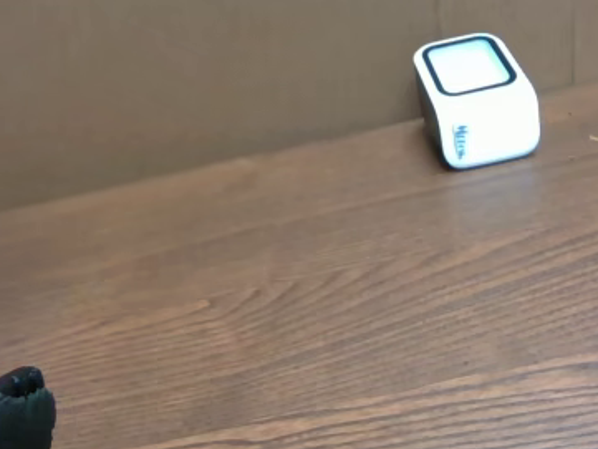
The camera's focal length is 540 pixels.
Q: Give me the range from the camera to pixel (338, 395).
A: ~30.5cm
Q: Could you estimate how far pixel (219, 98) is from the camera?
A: ~59.8cm
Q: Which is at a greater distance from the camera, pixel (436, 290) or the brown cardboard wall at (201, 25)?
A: the brown cardboard wall at (201, 25)
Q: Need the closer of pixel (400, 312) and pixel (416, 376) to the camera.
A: pixel (416, 376)
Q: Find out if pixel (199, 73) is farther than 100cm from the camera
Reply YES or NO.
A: NO
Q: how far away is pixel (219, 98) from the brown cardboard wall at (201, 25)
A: ~8.0cm
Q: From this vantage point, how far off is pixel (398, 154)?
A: ~54.0cm
